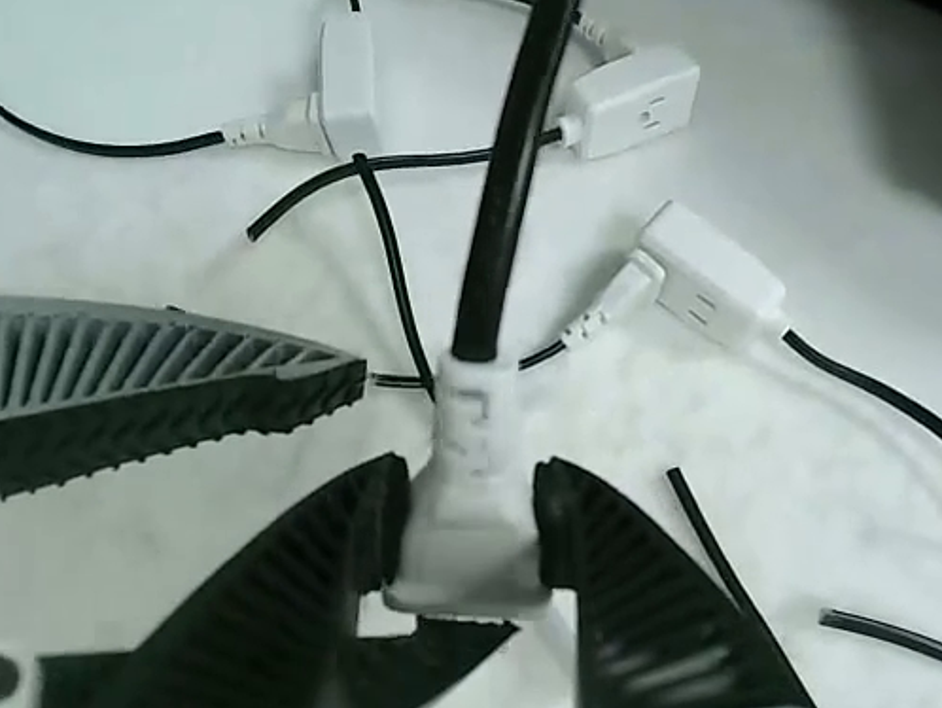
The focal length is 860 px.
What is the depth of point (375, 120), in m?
0.32
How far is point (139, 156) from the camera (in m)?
0.34
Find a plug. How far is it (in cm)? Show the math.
Pixel: (636, 99)
Edge pixels: (562, 128), (699, 73)
Size in the image = √((699 − 562)² + (128 − 73)²) = 148 px
Real size ≈ 5.5 cm
Distance from the camera = focal length × real size / size in the image = 860 × 5.5 / 148 = 32.0 cm
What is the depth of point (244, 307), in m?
0.30
